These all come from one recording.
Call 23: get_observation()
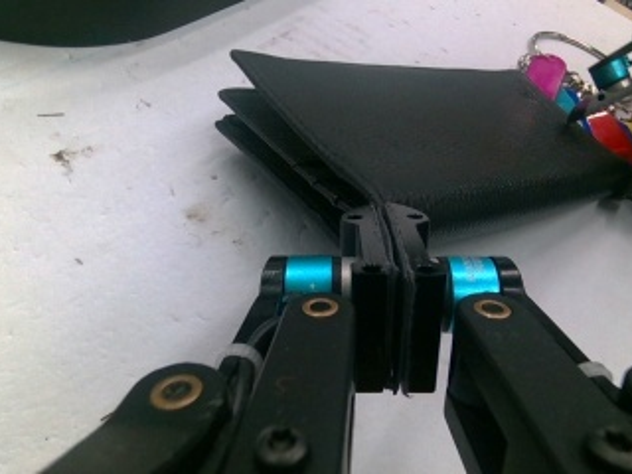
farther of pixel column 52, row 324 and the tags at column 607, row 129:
The tags at column 607, row 129
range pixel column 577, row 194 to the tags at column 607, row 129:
87 mm
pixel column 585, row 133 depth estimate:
226 mm
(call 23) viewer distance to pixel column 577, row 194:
189 mm
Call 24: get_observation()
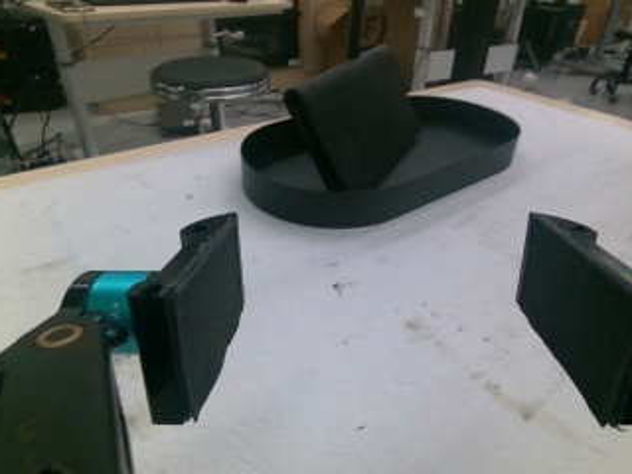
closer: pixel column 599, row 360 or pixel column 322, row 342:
Pixel column 599, row 360
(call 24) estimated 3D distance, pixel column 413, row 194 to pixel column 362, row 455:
201 mm
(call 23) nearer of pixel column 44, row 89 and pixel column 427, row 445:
Pixel column 427, row 445
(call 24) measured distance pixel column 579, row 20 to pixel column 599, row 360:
4252 mm
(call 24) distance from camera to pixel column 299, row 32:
2714 mm
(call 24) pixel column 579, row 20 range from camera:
3321 mm
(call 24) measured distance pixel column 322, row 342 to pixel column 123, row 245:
156 mm
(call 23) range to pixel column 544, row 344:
61 mm
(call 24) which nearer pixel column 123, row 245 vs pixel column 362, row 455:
Pixel column 362, row 455
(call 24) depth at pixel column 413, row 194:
323 mm
